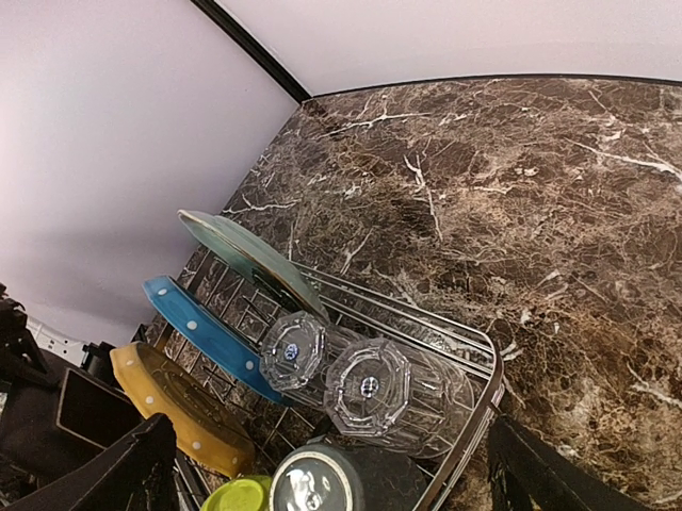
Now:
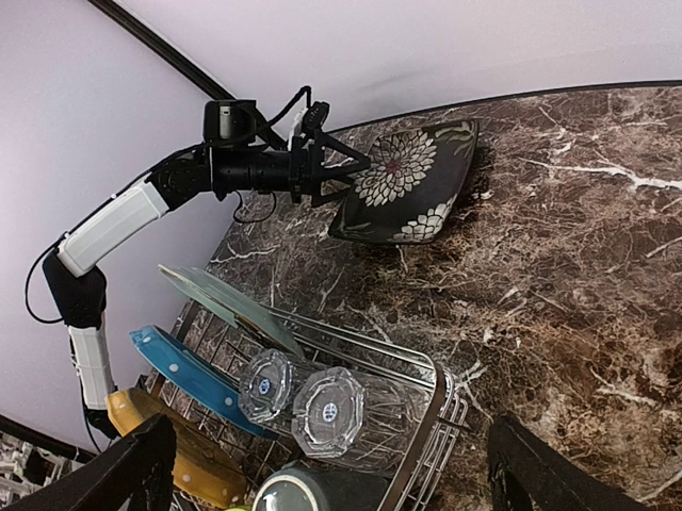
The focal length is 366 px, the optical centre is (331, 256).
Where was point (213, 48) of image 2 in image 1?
out of view
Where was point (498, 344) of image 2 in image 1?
[535, 327]
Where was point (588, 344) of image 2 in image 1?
[627, 338]
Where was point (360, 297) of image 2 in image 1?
[389, 262]
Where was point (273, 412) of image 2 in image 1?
[301, 381]
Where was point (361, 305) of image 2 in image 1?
[390, 270]
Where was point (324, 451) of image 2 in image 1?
[362, 430]
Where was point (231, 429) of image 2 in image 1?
[238, 389]
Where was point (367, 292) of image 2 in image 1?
[396, 257]
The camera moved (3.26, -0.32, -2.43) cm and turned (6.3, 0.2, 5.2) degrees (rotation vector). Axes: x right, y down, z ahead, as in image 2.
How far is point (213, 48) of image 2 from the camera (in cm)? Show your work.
In image 1: out of view, so can't triangulate
Depth ≈ 70.0 cm
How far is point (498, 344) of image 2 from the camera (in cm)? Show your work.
In image 1: (535, 327)
Lens distortion: too large to triangulate
Depth ≈ 28.9 cm
